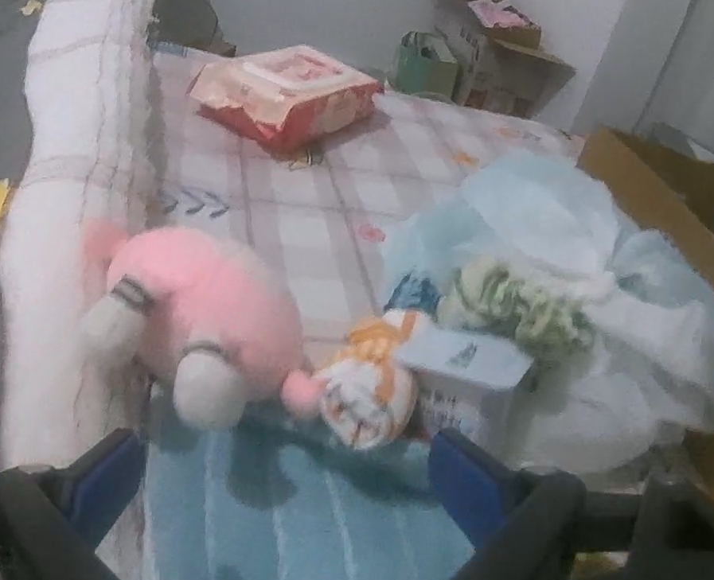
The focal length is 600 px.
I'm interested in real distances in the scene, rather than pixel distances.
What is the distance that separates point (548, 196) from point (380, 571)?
0.253 meters

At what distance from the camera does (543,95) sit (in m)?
1.817

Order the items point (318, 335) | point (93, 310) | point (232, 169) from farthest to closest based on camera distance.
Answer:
point (232, 169) > point (318, 335) > point (93, 310)

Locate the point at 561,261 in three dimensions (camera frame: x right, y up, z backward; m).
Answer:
(0.120, 0.017, -0.332)

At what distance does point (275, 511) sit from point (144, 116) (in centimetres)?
30.2

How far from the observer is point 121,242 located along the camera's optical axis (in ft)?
0.917

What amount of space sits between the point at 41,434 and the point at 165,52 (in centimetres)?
54.4

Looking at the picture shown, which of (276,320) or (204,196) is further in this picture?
(204,196)

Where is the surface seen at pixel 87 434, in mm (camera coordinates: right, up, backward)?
(-100, -54, -200)

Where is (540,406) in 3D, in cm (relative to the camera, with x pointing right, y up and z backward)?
(10.0, -6.1, -30.4)

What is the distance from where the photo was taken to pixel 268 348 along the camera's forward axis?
0.788 feet

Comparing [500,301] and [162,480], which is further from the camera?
[500,301]

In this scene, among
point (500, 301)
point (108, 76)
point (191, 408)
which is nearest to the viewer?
point (191, 408)

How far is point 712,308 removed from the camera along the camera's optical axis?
1.021ft

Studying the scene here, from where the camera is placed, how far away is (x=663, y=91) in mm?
1646

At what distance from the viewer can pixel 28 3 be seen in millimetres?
585

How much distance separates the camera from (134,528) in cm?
19.3

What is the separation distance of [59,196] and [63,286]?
0.070 meters

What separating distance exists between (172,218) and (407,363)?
0.682 feet

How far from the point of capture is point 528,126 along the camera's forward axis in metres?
0.758

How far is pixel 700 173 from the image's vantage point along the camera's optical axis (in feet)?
1.759

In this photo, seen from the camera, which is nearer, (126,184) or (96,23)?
(126,184)

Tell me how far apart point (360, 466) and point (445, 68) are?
173.2 centimetres
